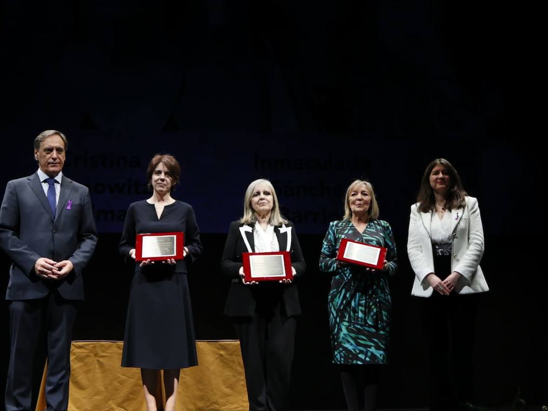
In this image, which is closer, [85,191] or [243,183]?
[85,191]

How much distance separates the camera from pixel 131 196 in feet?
18.1

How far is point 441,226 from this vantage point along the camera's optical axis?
4.04 meters

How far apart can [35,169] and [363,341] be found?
291 centimetres

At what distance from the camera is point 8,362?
5.64 metres

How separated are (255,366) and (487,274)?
2.91m

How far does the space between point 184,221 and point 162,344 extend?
2.33ft

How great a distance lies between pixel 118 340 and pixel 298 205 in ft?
5.94

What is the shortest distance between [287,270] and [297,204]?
1737 mm

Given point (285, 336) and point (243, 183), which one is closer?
point (285, 336)

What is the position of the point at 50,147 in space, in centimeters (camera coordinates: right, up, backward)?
(-121, 31, -385)

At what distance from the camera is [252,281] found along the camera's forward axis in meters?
3.94

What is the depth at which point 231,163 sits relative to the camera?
5671 mm

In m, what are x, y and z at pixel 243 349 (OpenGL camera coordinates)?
(-0.17, -0.82, -4.05)

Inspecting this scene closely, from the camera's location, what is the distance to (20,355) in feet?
11.9

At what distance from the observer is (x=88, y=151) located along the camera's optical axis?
18.1 ft

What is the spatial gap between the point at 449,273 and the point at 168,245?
1.56 m

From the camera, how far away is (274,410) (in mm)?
4002

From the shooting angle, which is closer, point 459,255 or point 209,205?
point 459,255

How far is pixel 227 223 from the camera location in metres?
5.64

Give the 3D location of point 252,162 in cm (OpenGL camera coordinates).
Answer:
(-17, 35, -568)
